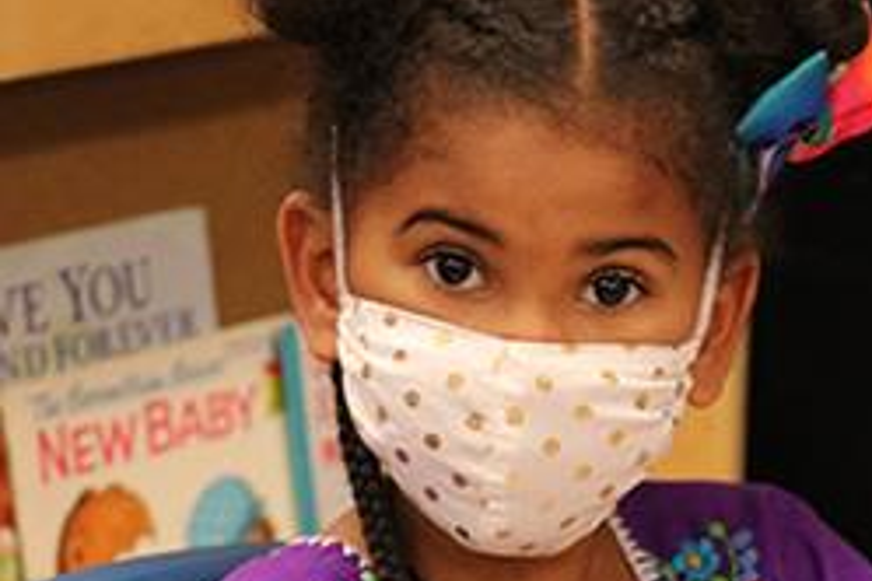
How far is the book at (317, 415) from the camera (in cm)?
236.5
